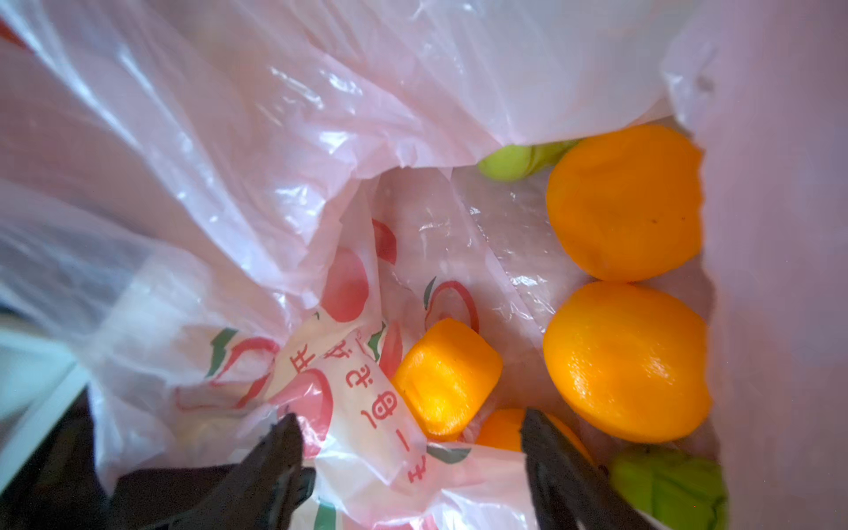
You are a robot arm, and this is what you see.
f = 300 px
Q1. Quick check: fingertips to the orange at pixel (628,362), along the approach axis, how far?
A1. 4.3 cm.

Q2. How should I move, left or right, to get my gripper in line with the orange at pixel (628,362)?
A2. Right.

